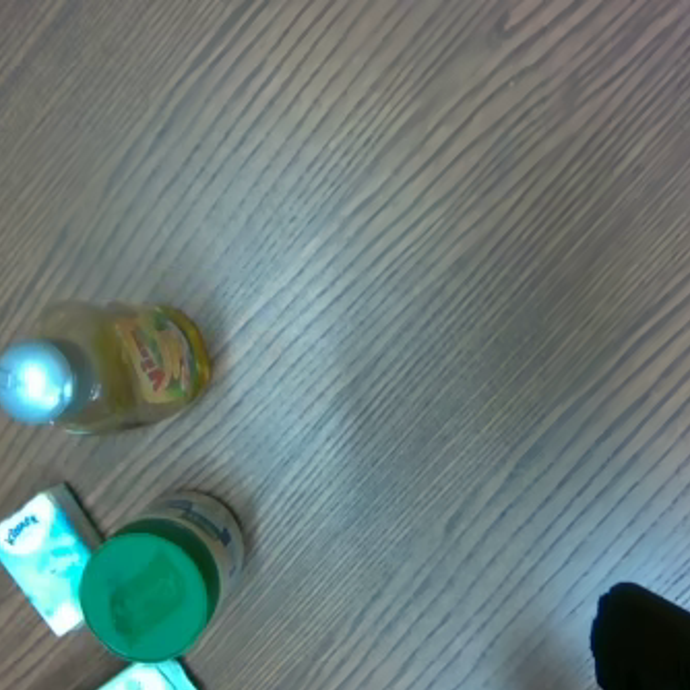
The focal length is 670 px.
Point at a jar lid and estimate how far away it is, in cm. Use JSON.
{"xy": [145, 600], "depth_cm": 32.4}
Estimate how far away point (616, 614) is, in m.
0.090
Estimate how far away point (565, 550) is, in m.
0.371
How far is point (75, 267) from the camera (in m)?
0.406
